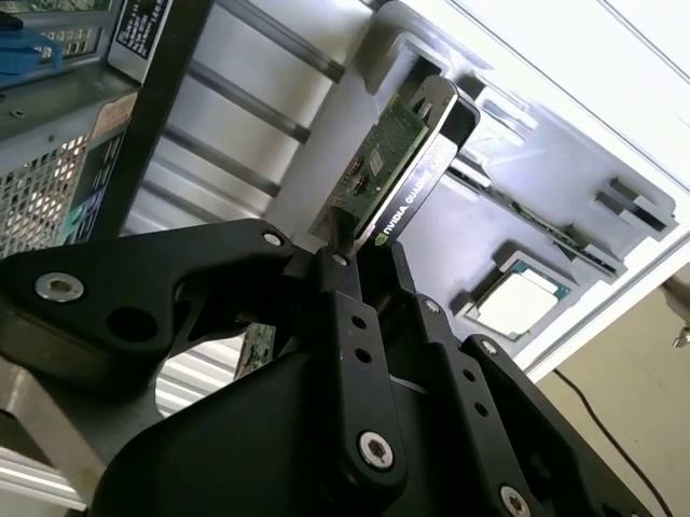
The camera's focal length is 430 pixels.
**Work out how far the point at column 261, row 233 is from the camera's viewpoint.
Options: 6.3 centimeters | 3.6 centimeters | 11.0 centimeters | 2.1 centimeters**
11.0 centimeters

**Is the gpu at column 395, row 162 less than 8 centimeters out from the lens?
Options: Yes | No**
No

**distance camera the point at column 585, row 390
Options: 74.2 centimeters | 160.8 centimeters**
160.8 centimeters

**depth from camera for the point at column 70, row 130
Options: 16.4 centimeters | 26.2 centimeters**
16.4 centimeters

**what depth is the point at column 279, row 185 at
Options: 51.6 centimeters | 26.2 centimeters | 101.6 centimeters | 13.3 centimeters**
26.2 centimeters

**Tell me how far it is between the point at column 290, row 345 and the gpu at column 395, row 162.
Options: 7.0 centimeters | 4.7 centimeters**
7.0 centimeters

